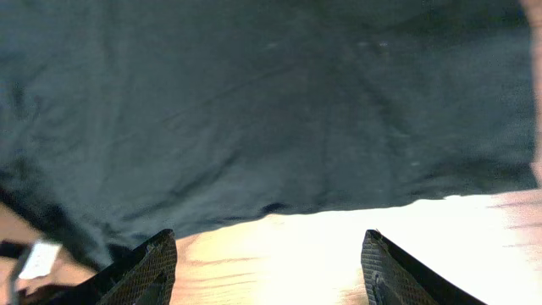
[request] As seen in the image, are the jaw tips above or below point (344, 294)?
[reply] Above
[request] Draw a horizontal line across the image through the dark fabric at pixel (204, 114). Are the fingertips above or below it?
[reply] Below
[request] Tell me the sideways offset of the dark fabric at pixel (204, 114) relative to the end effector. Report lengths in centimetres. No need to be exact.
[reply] Left: 5 cm
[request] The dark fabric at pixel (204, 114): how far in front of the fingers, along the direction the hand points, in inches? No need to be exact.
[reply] 5 in
